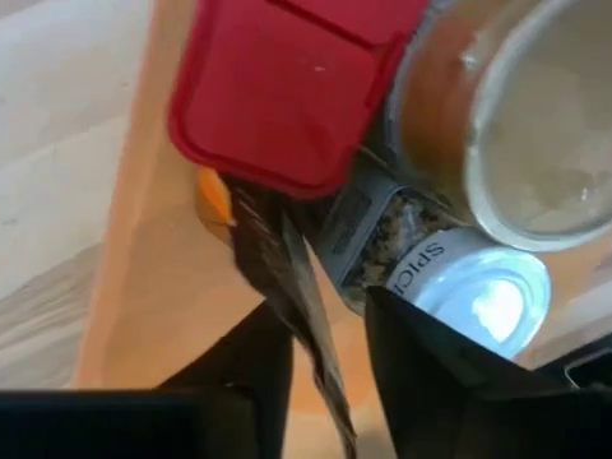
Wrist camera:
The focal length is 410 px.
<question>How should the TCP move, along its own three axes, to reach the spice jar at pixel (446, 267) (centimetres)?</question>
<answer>2.5 to the right, 1.5 up, 0.8 back</answer>
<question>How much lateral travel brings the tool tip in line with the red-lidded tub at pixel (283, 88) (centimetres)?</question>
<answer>1.3 to the left</answer>
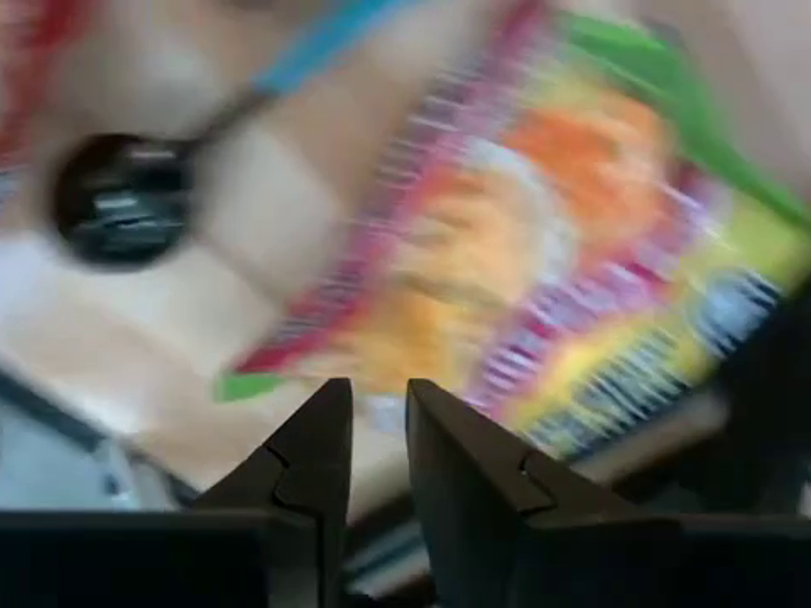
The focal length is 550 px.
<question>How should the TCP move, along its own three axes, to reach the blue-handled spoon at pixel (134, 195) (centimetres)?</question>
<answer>7.0 to the left, 2.9 up, 7.4 forward</answer>
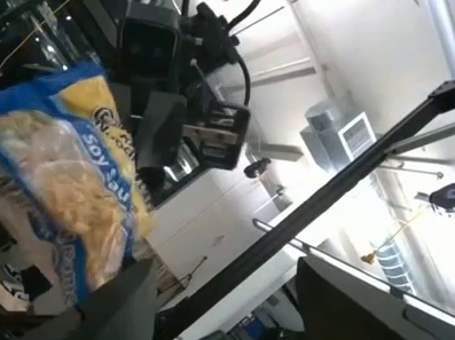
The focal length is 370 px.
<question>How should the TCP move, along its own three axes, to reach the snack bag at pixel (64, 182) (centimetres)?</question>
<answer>8.0 to the left, 0.3 up, 8.9 forward</answer>
